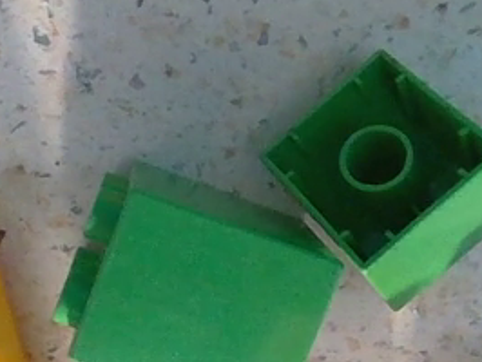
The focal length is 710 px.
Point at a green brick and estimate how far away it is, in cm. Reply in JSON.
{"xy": [401, 178], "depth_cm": 12.4}
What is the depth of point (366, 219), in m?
0.128
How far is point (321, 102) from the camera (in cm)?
13.6
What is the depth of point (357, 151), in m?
0.133
